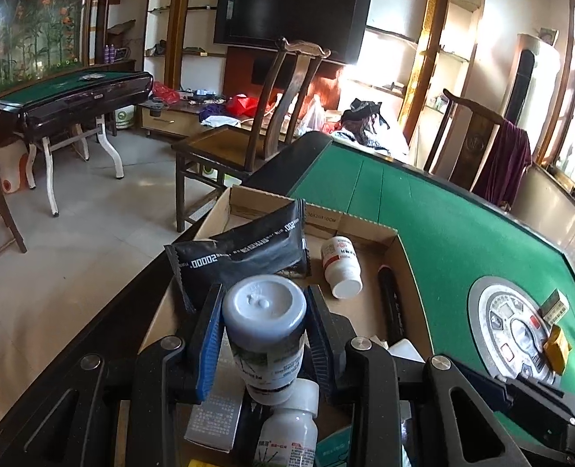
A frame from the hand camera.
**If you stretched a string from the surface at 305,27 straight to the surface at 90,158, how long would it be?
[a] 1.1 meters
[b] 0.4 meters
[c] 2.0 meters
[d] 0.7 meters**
c

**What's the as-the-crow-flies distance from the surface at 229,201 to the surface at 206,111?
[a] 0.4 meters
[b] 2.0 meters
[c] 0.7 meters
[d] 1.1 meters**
b

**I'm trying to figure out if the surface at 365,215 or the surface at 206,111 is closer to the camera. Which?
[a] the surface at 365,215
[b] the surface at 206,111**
a

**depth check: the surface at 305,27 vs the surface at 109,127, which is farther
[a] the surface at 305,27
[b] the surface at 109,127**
b

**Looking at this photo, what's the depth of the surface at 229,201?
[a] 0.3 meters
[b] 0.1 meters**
a

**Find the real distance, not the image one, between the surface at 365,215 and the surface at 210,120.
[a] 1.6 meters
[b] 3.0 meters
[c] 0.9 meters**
a

